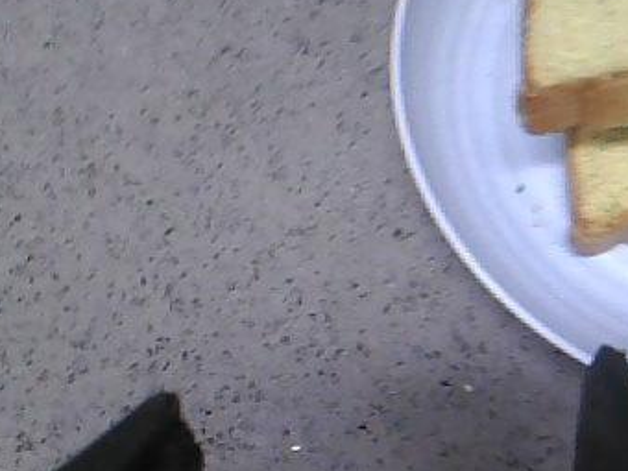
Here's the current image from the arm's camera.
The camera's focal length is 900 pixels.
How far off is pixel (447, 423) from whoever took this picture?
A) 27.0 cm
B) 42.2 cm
A) 27.0 cm
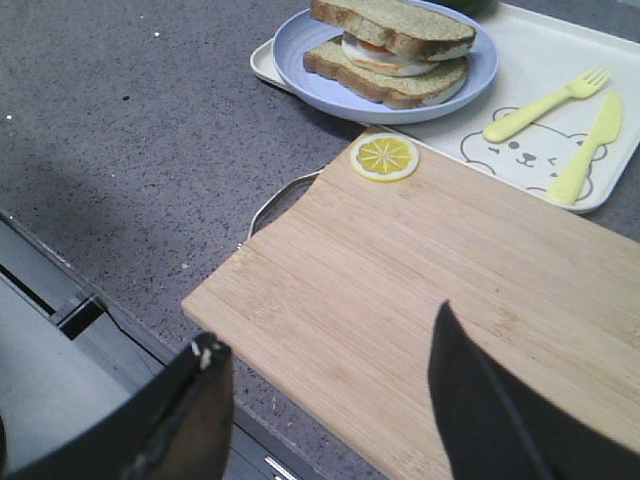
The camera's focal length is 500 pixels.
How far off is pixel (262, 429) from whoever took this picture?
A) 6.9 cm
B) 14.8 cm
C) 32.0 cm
C) 32.0 cm
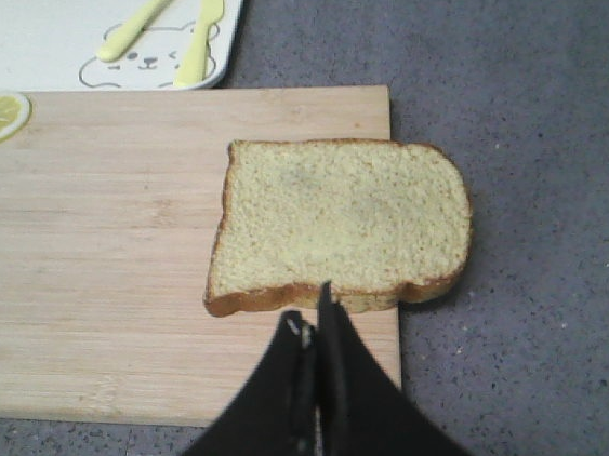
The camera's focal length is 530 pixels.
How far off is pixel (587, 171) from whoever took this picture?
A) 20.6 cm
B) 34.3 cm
B) 34.3 cm
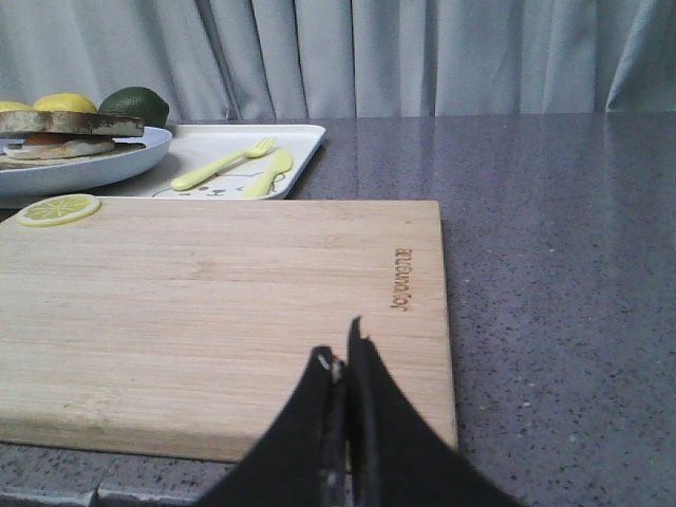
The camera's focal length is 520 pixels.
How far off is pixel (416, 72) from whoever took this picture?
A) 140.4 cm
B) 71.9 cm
B) 71.9 cm
